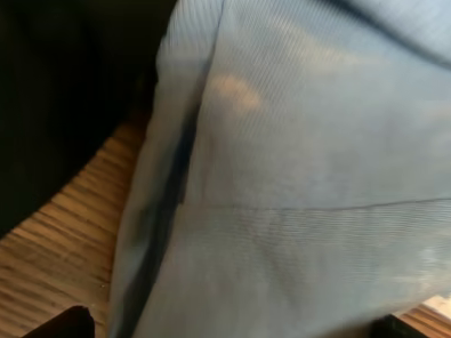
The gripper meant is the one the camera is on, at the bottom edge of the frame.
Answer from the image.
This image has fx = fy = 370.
Question: Sideways move to line up with the black garment located at (6, 69), please. Reply in plain English.
Answer: With respect to the gripper tips, the lateral displacement of the black garment located at (6, 69) is 5.2 centimeters left.

Question: How far does the black garment located at (6, 69) lie from the point of view of this shot? Reply in plain English.
Answer: The scene depth at the black garment located at (6, 69) is 8.4 centimeters.

